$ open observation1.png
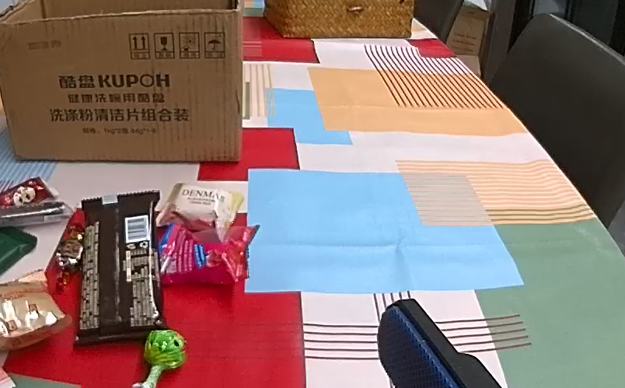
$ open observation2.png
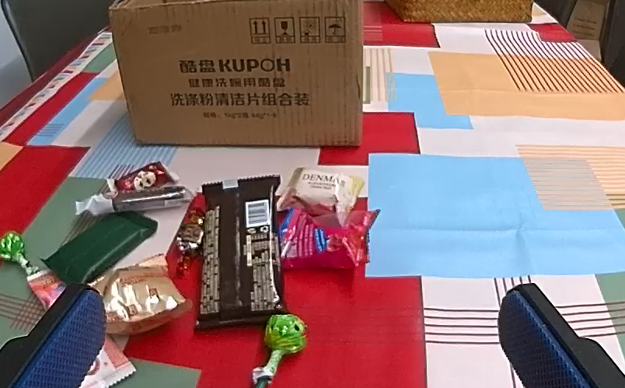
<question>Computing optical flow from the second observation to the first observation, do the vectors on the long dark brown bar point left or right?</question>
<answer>left</answer>
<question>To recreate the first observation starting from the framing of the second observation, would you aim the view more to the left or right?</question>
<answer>right</answer>
